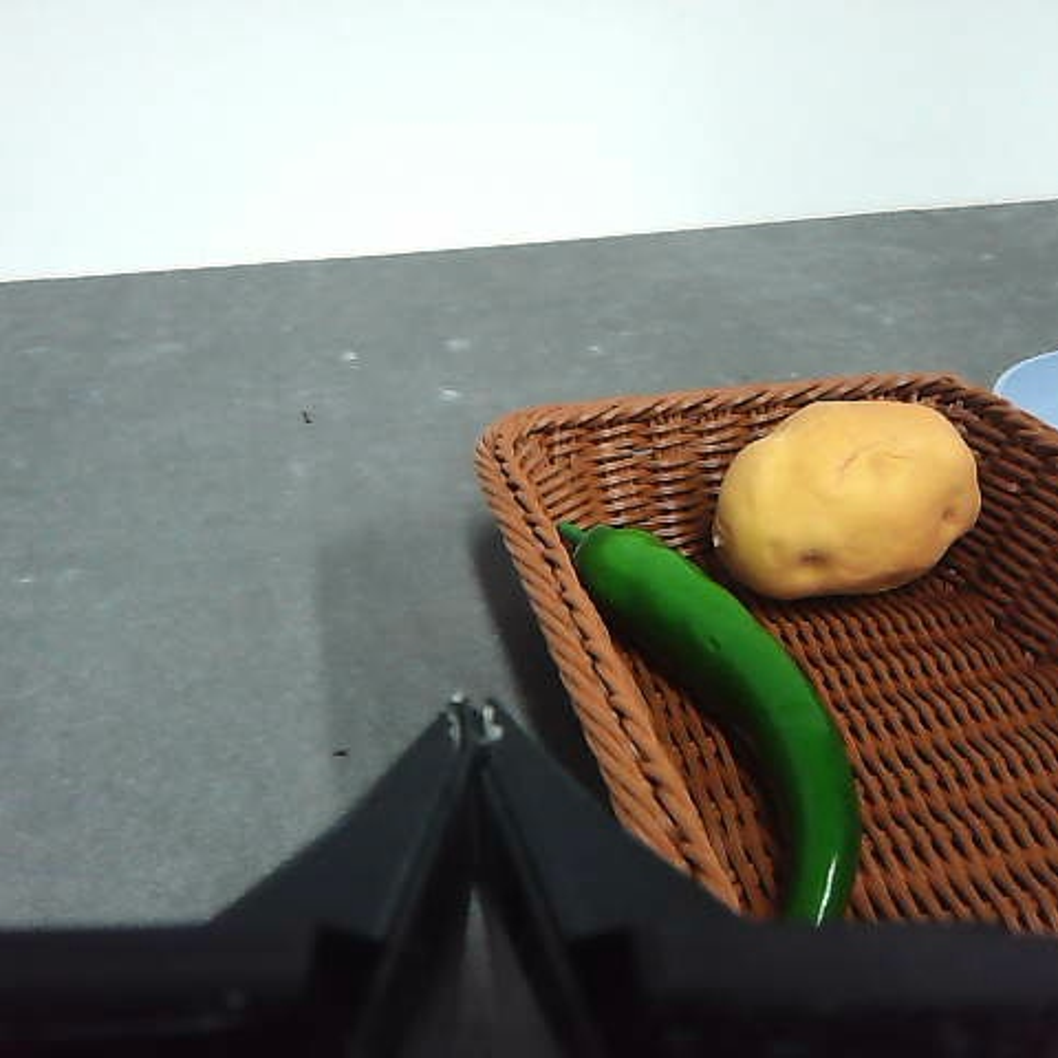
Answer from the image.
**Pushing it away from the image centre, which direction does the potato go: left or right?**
right

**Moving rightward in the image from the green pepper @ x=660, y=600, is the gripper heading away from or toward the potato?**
toward

